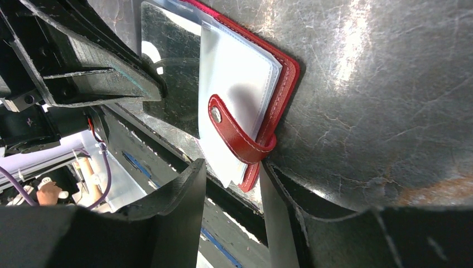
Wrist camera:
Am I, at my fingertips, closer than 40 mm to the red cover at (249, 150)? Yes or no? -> yes
